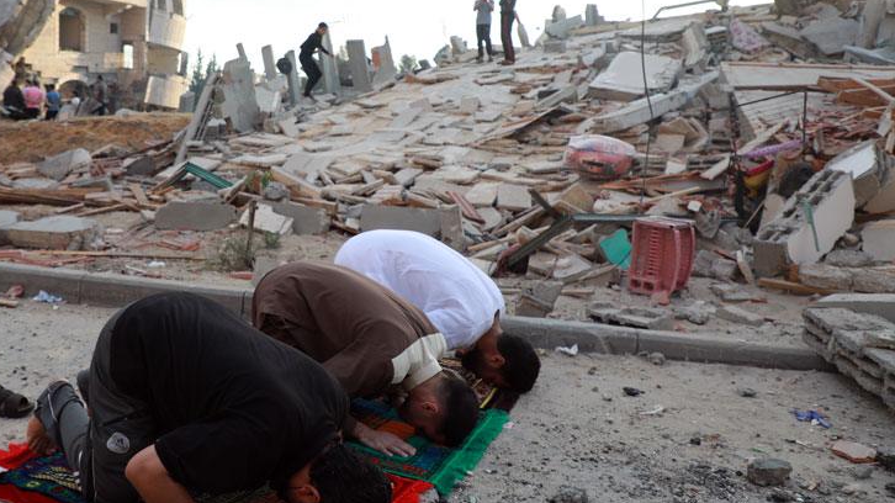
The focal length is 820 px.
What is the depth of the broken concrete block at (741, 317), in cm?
615.2
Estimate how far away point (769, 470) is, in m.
3.512
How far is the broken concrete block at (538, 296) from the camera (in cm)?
601.2
